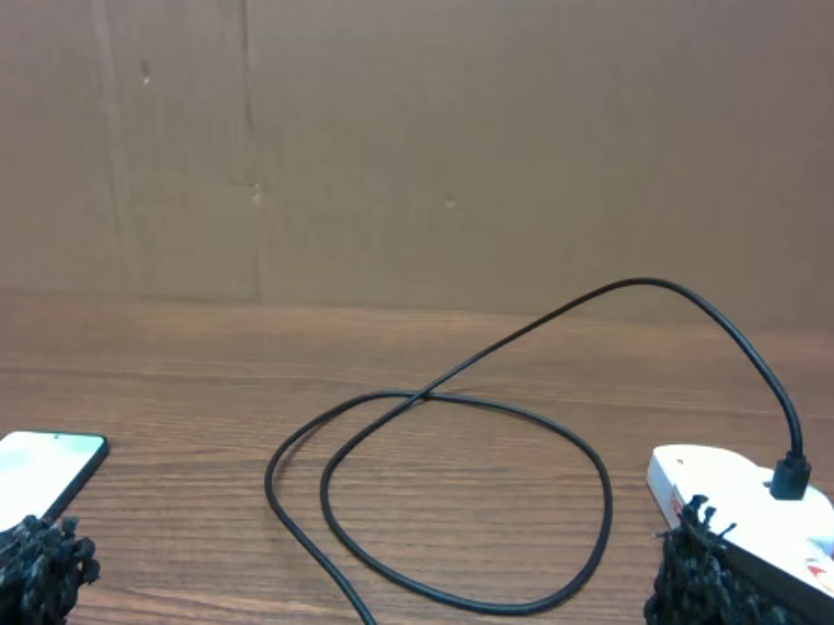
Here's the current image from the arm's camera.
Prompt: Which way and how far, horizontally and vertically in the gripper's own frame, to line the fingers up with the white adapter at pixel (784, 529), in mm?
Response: 192 mm to the right; 129 mm down

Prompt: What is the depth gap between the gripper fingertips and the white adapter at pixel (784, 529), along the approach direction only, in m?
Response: about 0.146 m

